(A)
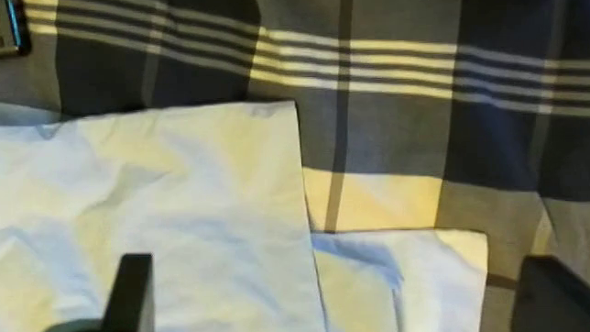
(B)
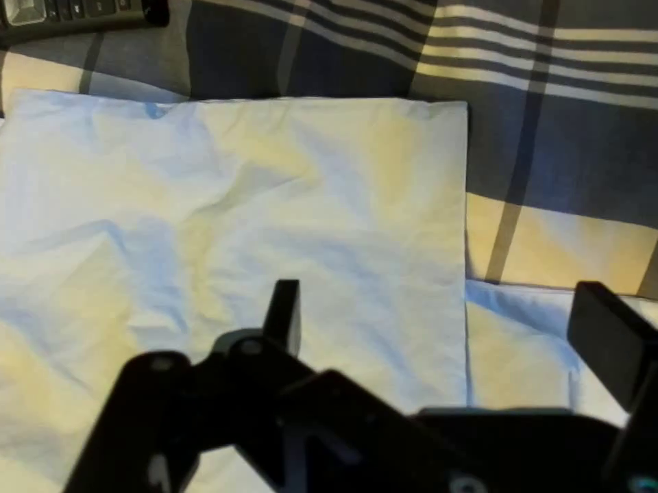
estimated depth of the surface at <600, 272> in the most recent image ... 273 mm.
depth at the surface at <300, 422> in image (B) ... 90 mm.
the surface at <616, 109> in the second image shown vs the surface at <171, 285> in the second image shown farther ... The surface at <171, 285> in the second image shown.
